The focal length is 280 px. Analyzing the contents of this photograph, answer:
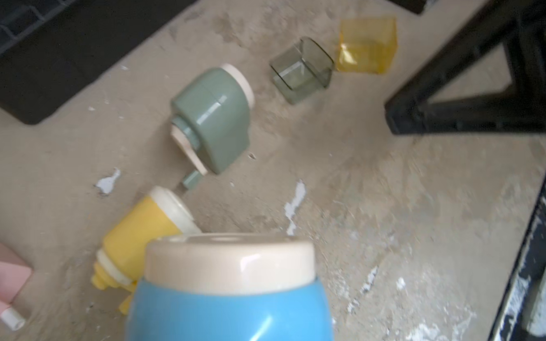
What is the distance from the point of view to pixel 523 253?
0.895 feet

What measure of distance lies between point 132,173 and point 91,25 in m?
0.17

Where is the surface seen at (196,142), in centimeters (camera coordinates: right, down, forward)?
(-7.1, -2.3, 24.7)

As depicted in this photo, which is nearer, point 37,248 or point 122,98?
point 37,248

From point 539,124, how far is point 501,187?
18.3 cm

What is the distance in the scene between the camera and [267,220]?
28.1cm

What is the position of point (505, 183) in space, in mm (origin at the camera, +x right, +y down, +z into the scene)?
(219, 14, 301)

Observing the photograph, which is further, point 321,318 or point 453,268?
point 453,268

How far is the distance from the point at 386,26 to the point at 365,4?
8.5 centimetres

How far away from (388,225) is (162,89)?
302 mm

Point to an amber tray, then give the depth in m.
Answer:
(366, 45), 0.340 m

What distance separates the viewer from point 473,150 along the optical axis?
1.036 ft

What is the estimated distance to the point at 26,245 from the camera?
0.865 feet

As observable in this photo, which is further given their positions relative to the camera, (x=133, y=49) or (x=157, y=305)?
(x=133, y=49)

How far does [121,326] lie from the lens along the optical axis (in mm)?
234

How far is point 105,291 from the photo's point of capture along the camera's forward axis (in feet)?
0.81

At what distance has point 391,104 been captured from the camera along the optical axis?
0.17 metres

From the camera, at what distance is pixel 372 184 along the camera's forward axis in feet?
0.98
